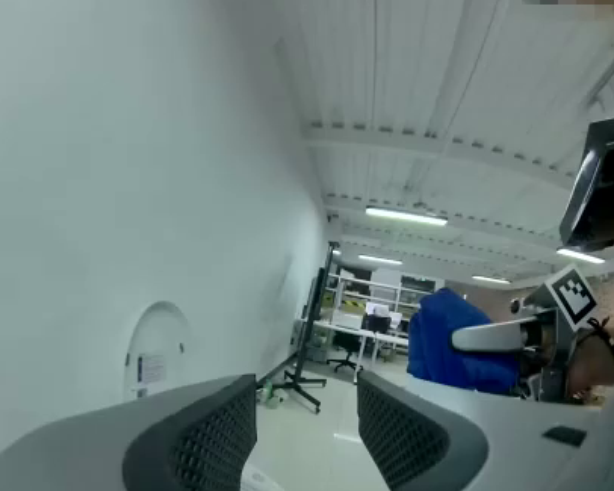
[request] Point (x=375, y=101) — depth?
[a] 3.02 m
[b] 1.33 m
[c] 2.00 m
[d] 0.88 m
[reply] c
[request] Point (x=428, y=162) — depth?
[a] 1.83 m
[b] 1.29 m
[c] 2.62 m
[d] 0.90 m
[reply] c
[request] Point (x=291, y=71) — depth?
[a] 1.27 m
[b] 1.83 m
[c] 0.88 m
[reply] b
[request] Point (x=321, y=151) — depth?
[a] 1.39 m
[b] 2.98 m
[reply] b
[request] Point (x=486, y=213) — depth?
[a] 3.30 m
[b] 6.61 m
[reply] a
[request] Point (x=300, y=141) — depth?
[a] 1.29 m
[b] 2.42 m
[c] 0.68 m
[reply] b
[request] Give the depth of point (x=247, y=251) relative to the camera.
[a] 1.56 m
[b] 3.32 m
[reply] a
